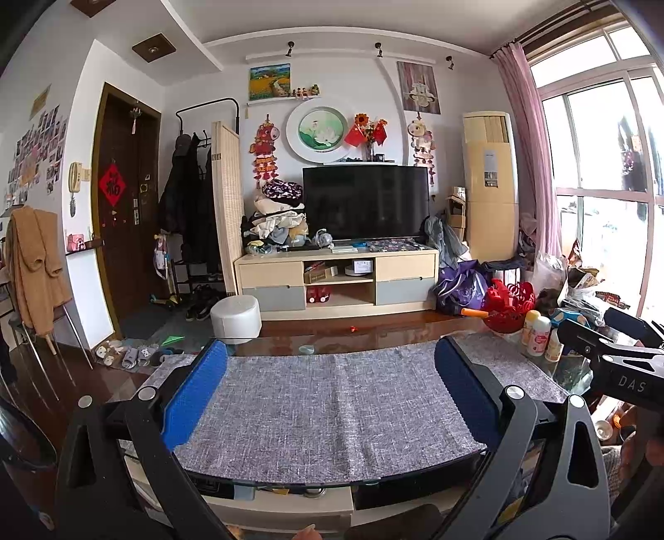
Estimate the camera's range to pixel 425,467. Reply in plain English.
Answer: Around 0.29 metres.
What is the distance between the camera and pixel 443,234? Reply in plain English.
Answer: Pixel 443,234 sits about 1.97 metres away.
How far from the camera would you say pixel 213,62 is? Reply in plain English.
Answer: Roughly 1.65 metres.
I need to know which is nearer the camera, pixel 144,147 or pixel 114,279. Reply in plain English.
Answer: Pixel 114,279 is nearer.
Let me know the depth of pixel 296,380. Reply in plain English.
Answer: Looks like 0.57 metres.
Depth estimate for pixel 280,169, please. Reply in plain English.
Answer: Looks like 2.13 metres.
